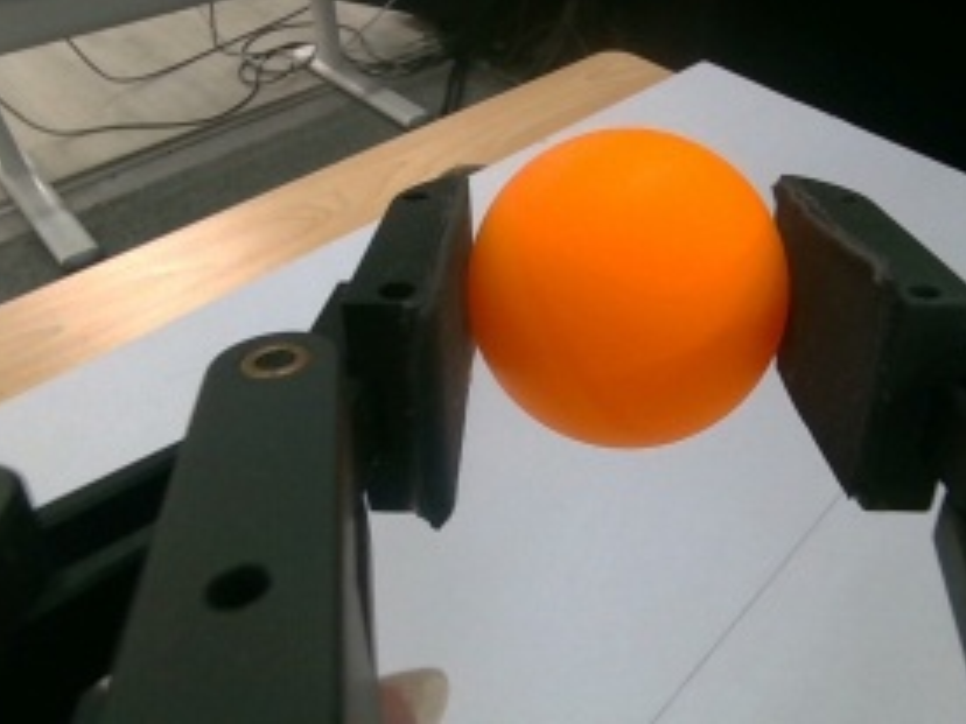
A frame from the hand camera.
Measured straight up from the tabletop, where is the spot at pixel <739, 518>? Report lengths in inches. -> 0.0 inches
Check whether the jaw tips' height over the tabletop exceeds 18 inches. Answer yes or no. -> no
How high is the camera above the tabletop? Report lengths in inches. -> 11.1 inches
